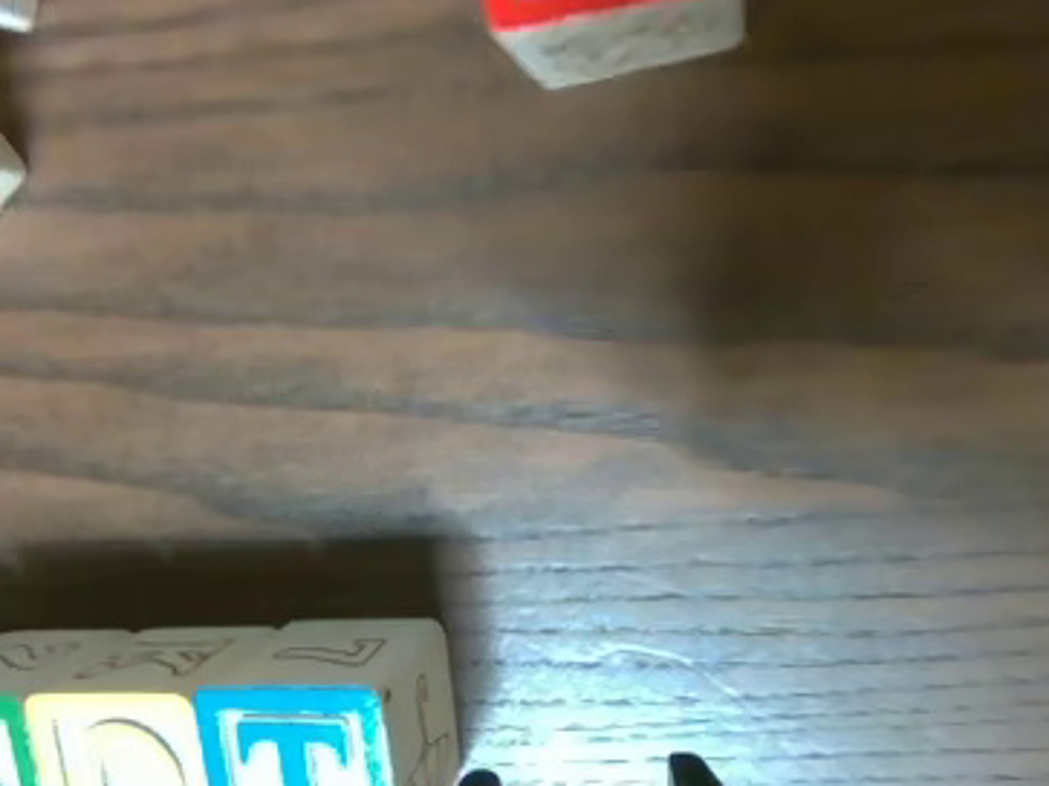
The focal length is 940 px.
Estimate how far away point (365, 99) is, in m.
0.15
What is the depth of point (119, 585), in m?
0.17
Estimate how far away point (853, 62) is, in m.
0.13
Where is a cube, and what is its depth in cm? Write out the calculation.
Location: (330, 720)
Endpoints: (203, 749), (458, 749)
Apparent size = 458 − 203 = 255 px
Real size ≈ 4.0 cm
Depth = focal length × real size / apparent size = 940 × 4.0 / 255 = 14.7 cm
